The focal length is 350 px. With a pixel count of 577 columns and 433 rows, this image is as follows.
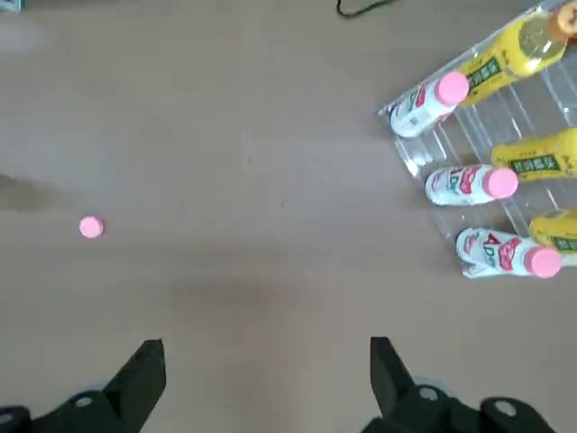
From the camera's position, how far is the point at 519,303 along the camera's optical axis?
0.658 meters

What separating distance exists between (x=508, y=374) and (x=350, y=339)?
1.029 ft

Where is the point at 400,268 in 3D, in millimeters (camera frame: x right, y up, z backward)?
(210, -95, -660)

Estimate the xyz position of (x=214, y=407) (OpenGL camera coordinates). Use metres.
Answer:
(-0.150, -0.375, -0.687)

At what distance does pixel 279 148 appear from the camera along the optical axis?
65.0 cm

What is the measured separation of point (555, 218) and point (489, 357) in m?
0.309

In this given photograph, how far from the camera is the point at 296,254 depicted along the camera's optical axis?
66.3 cm

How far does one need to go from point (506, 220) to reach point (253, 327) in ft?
1.695

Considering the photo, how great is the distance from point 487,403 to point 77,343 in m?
0.782

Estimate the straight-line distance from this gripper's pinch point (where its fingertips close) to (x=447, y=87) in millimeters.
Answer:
424

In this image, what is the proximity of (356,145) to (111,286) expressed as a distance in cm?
54.2

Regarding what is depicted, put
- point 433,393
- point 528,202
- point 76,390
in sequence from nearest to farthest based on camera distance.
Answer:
point 433,393 < point 528,202 < point 76,390

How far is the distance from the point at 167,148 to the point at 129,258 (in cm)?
22.4

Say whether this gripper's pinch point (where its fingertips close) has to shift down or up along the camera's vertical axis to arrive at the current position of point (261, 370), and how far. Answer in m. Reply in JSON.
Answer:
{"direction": "down", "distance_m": 0.243}

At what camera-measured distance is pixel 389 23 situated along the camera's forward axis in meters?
0.631

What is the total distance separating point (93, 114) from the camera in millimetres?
654

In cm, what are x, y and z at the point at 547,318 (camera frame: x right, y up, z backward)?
(49.1, -19.2, -65.9)

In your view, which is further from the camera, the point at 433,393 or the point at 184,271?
the point at 184,271

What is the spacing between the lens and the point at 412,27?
2.067 feet

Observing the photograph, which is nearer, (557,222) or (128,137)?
(557,222)

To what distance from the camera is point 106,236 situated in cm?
66.9

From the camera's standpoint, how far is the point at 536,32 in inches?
14.50

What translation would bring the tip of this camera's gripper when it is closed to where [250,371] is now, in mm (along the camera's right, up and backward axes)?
(-69, -245, -524)

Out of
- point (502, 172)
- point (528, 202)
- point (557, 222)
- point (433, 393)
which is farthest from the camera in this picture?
point (528, 202)

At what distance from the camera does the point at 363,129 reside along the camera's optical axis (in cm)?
64.4

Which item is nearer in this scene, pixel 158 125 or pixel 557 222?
pixel 557 222

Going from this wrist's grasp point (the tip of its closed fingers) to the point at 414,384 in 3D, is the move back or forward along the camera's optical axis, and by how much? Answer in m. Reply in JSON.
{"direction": "back", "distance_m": 0.052}
